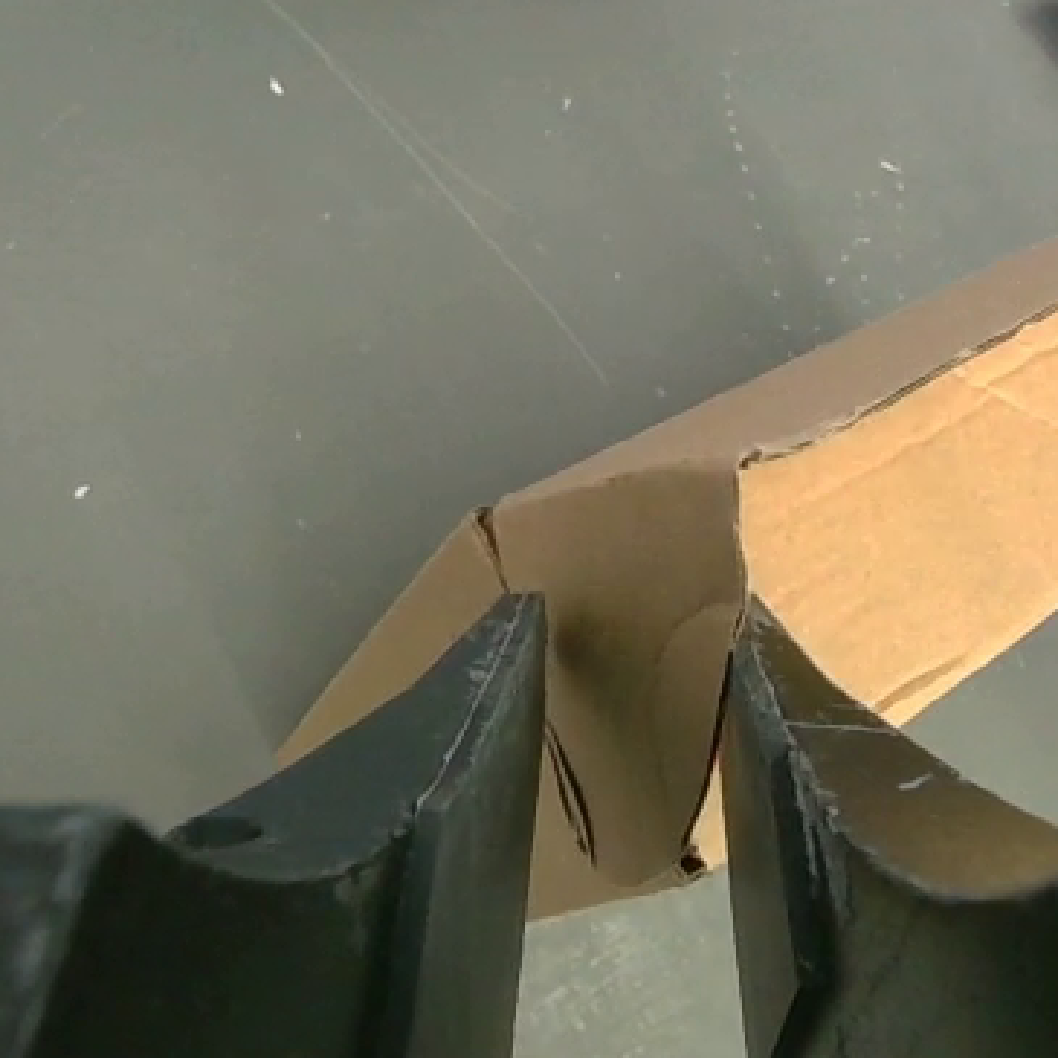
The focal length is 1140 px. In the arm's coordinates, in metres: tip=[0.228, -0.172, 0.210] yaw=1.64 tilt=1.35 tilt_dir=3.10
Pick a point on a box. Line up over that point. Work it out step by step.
Box: at (929, 482)
Where the gripper would land: (624, 617)
Offset right in the image ≈ 0.066 m
Offset up in the image ≈ 0.038 m
Image right, in the arm's axes = (cos(yaw), sin(yaw)) = (cos(1.64), sin(1.64)) = (-0.069, 0.998)
Image up, in the arm's axes = (-sin(yaw), cos(yaw)) = (-0.998, -0.069)
Move = offset right * image right + offset up * image up = 0.066 * (-0.069, 0.998) + 0.038 * (-0.998, -0.069) = (-0.042, 0.063) m
New position = tip + move = (0.228, -0.172) + (-0.042, 0.063) = (0.186, -0.109) m
Length of the move = sqrt((-0.042)^2 + 0.063^2) = 0.076 m
Lined up before moving (within 0.02 m)? 0.076 >= 0.02, so no
